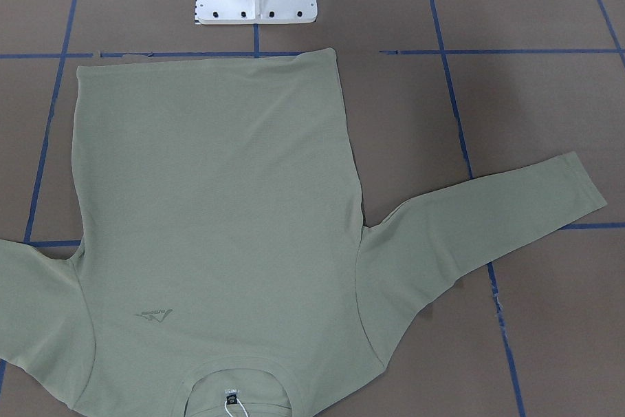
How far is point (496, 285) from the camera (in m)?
0.814
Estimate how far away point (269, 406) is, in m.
0.718
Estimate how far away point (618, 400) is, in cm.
75.0
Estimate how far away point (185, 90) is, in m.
0.952
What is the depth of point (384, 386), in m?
0.742
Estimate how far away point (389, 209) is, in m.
0.860
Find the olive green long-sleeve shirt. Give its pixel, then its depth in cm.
(226, 251), 81.4 cm
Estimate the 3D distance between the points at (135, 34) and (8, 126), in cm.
30.9
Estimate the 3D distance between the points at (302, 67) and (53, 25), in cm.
53.8
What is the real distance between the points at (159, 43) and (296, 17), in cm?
29.9
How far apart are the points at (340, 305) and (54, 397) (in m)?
0.456
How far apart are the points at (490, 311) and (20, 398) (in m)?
0.753
